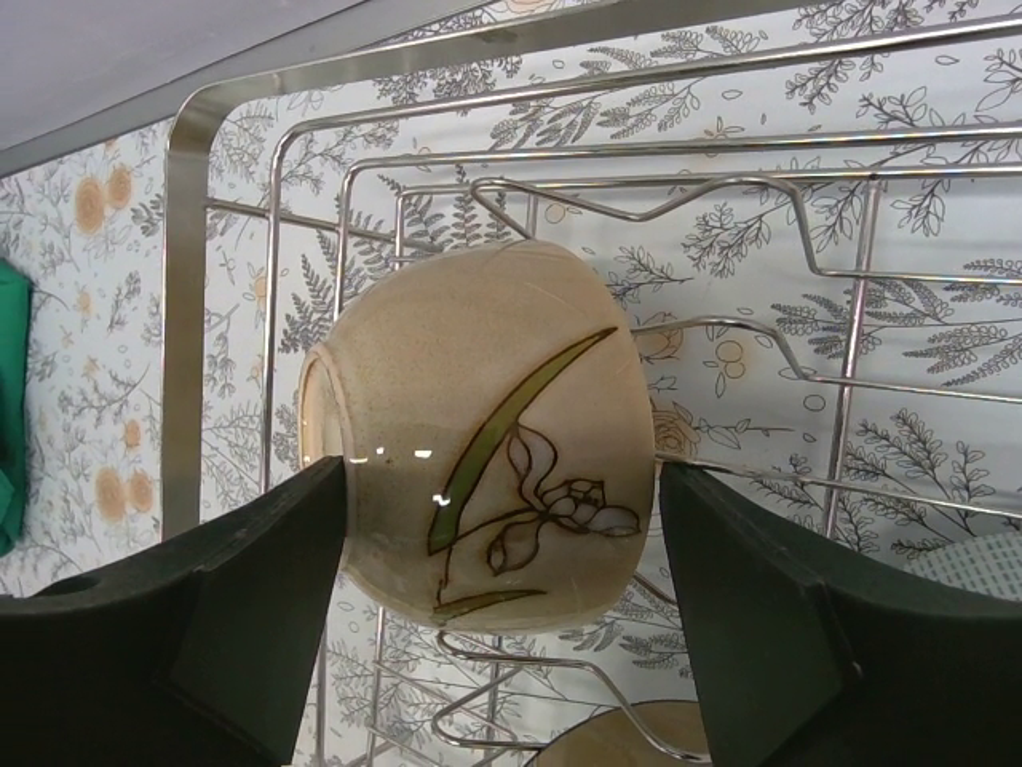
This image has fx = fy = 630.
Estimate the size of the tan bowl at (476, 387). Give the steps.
Physical size ≈ 9.3 cm
Edge pixels: (447, 254), (506, 631)
Size in pixels = √((506 - 447)² + (631 - 254)²) = 382 px
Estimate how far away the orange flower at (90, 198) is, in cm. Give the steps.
Physical size ≈ 3.9 cm
Edge pixels: (90, 176), (90, 234)
Size in pixels = 234 - 176 = 58 px
Distance from the camera = focal length × physical size / size in pixels = 630 × 3.9 / 58 = 42.4 cm
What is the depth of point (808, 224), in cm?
20.3
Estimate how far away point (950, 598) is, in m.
0.069
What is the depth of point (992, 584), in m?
0.177
